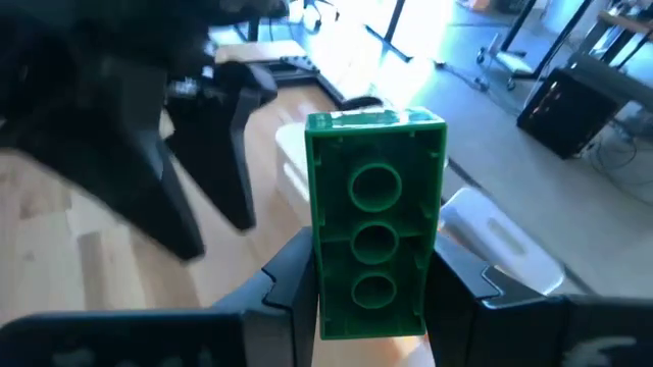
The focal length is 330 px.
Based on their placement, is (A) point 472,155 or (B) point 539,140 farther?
(B) point 539,140

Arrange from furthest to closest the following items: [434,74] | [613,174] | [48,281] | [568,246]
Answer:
1. [434,74]
2. [613,174]
3. [568,246]
4. [48,281]

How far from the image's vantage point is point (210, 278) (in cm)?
33.2

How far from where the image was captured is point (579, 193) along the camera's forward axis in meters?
2.181

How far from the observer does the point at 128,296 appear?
303mm

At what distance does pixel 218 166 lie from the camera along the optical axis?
0.157 meters

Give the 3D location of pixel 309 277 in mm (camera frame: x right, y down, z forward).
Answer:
(-5, 23, 81)

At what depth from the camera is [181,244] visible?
0.132 metres

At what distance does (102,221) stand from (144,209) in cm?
28.5

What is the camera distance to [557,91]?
2.449m

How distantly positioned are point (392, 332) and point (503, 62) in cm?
397.5

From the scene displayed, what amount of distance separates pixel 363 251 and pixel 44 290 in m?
0.342

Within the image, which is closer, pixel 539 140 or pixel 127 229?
pixel 127 229

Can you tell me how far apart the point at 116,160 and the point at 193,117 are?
0.141 feet

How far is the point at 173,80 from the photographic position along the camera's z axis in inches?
5.31

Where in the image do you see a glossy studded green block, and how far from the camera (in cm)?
[374, 240], 9.1 cm

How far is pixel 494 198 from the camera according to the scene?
194.9cm

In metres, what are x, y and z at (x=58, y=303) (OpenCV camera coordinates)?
(-0.240, 0.104, 0.286)
